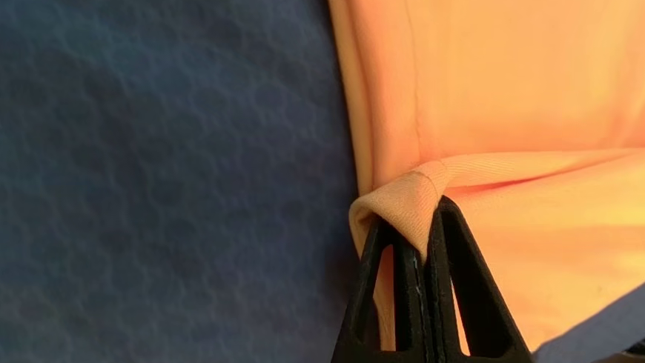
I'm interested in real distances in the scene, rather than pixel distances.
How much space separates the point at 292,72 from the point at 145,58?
1.31 inches

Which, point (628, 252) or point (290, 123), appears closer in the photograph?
point (290, 123)

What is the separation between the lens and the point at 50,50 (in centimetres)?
9.6

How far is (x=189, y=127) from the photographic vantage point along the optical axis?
106 mm

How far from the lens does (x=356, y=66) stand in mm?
125

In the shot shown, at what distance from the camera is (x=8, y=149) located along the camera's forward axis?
9.5cm

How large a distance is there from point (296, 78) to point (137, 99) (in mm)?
37

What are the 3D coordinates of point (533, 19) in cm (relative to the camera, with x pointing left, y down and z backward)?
(-6.9, -5.3, -15.6)

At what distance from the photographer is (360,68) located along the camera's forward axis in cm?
12.5

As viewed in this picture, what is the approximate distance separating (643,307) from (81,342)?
0.285 m

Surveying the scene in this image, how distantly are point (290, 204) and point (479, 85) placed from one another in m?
0.072

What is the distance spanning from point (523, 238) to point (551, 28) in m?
0.072

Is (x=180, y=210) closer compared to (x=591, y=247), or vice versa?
(x=180, y=210)

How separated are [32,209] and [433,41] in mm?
106

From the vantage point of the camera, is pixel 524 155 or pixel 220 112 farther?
pixel 524 155

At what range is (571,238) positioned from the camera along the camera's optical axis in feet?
0.552

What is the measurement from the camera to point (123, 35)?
10.0 cm

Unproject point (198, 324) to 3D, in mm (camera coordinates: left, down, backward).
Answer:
(29, 33, -113)

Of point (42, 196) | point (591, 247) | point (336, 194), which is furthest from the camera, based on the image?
point (591, 247)

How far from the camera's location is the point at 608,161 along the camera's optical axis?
0.170 metres

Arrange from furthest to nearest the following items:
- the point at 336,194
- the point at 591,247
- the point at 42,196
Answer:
the point at 591,247, the point at 336,194, the point at 42,196

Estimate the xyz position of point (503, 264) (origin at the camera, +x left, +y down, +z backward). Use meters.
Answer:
(-0.061, 0.028, -0.156)

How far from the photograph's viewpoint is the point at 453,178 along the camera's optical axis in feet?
0.444
